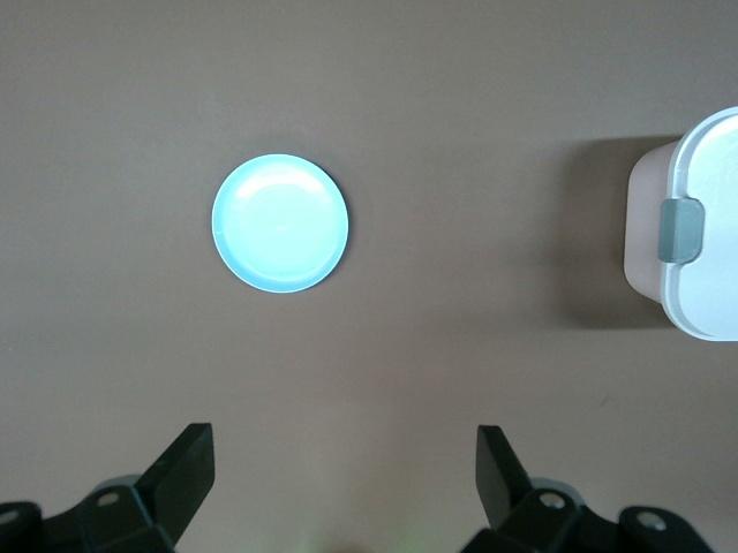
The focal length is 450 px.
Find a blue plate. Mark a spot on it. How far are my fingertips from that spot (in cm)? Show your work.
Where the fingertips would meet: pixel (344, 450), depth ~ 16.4 cm
Blue plate: pixel (280, 218), depth ~ 60.5 cm
Forward = object depth - fingertip depth = 60.5 - 16.4 = 44.1 cm
Right of the fingertips ~ -11.4 cm
Down from the fingertips ~ -14.8 cm
Straight-line distance = sqrt(forward**2 + right**2 + down**2) = sqrt(44.1**2 + (-11.4)**2 + (-14.8)**2) = 47.9 cm
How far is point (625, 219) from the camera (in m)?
0.590
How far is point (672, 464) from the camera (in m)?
0.649
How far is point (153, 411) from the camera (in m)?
0.670
